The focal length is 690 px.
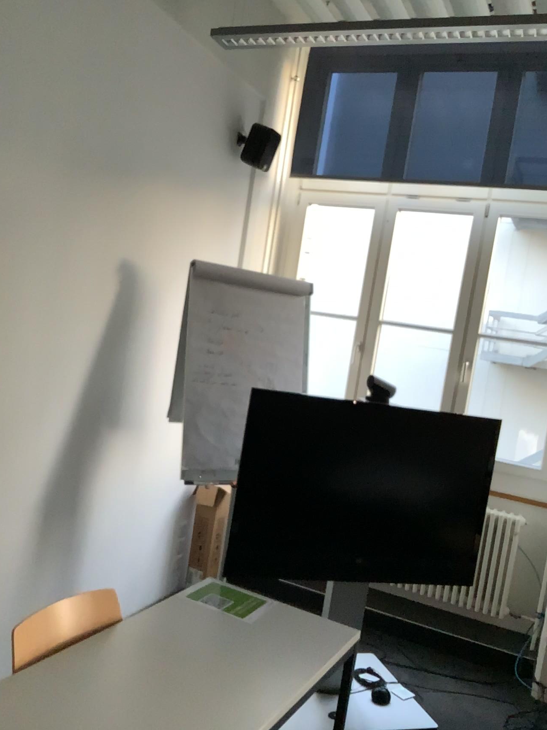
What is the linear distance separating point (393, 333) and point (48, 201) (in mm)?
2463

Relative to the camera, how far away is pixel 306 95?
4517 millimetres

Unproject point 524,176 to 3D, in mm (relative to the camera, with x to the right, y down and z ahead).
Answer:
(1413, -1061, 3850)

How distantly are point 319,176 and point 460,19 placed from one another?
1.73 meters

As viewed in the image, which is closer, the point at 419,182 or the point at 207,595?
the point at 207,595

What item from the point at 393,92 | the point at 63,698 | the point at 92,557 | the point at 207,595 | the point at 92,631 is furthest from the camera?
the point at 393,92

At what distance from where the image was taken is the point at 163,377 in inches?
143

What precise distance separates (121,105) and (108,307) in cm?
89

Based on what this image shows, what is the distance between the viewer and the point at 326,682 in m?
2.22

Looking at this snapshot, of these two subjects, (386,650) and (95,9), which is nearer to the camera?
(95,9)

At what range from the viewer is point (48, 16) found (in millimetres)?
2545

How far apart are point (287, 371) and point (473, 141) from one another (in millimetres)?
1758

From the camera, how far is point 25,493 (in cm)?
285

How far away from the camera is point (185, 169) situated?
3547 mm

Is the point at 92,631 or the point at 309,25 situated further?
the point at 309,25

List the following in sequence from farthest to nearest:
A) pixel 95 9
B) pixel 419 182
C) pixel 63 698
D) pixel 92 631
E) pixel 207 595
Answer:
pixel 419 182
pixel 95 9
pixel 207 595
pixel 92 631
pixel 63 698

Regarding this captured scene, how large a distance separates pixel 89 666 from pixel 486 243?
11.0 ft

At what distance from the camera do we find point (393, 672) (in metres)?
3.53

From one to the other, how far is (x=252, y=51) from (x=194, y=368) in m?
1.67

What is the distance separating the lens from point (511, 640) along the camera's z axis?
3.84 m

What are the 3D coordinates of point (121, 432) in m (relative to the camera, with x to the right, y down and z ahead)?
(-0.77, 0.34, 3.46)

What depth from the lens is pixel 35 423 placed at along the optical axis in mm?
2837

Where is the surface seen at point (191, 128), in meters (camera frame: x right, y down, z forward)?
(-0.42, -1.23, 3.55)
